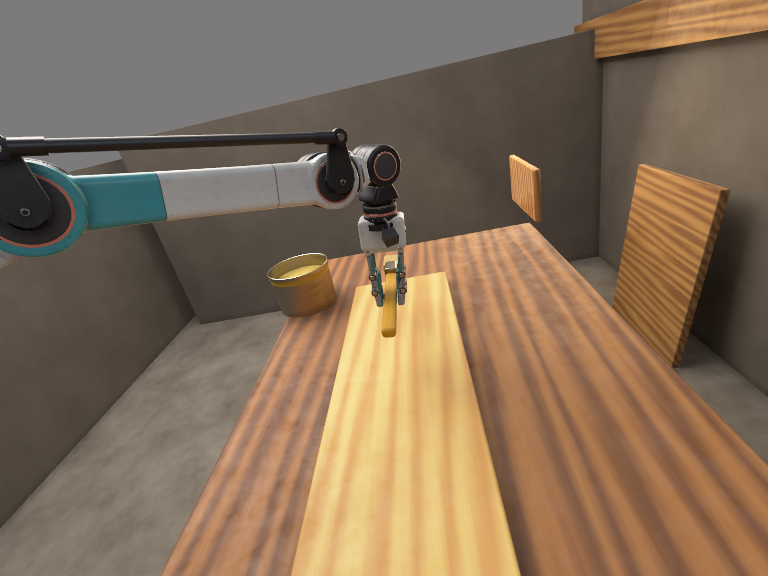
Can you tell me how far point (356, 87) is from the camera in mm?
2416

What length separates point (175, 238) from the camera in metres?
2.889

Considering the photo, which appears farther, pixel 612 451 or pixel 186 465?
pixel 186 465

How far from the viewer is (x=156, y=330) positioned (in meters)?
2.902

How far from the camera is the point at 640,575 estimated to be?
17.78 inches

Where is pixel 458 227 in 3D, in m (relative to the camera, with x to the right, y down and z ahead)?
(0.515, -0.418, 2.775)

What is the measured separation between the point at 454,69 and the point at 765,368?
6.786 ft

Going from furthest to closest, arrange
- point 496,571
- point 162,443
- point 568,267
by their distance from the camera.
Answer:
1. point 162,443
2. point 568,267
3. point 496,571

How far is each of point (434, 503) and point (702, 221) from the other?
1588mm

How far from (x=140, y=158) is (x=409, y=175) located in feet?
5.836

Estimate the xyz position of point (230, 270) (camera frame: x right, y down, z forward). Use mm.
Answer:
(-1142, -130, 2985)

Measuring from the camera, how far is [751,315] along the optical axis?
1538 mm

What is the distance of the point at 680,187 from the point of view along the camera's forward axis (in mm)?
1626

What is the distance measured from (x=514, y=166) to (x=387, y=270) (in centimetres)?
142.2

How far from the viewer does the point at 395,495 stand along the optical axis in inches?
22.50

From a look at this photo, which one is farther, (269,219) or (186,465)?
(269,219)

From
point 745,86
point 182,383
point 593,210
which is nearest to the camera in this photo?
point 745,86

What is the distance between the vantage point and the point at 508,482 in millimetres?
586

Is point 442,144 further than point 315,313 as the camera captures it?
Yes

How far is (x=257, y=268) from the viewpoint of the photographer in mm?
2969

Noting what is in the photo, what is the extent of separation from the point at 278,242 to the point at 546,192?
1867 millimetres

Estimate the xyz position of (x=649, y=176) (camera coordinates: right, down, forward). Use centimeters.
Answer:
(121.0, -50.8, 182.9)

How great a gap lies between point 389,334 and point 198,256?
2656 millimetres
